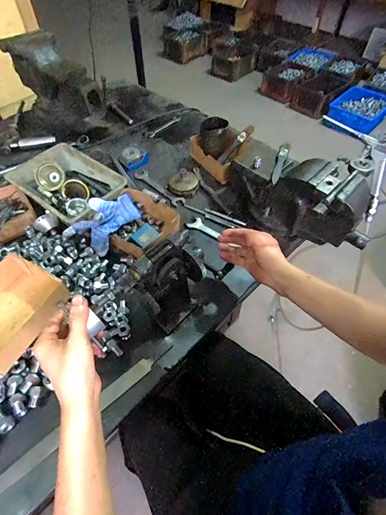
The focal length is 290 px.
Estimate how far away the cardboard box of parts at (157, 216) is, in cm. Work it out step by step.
Edge pixels: (123, 192), (180, 223)
Actual size: about 14.8 cm
Size in the image = sqrt((180 - 123)^2 + (223 - 192)^2) = 65 px
Depth = focal length * actual size / size in the image = 290 * 14.8 / 65 = 66.0 cm
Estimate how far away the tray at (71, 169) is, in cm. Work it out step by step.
Edge pixels: (4, 175), (126, 184)
Actual size: about 29.5 cm
Size in the image = sqrt((126 - 4)^2 + (184 - 175)^2) = 122 px
Depth = focal length * actual size / size in the image = 290 * 29.5 / 122 = 70.1 cm
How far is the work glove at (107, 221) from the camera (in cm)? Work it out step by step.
Edge pixels: (62, 234), (141, 213)
Actual size: about 17.5 cm
Size in the image = sqrt((141 - 62)^2 + (234 - 213)^2) = 82 px
Depth = focal length * actual size / size in the image = 290 * 17.5 / 82 = 61.9 cm
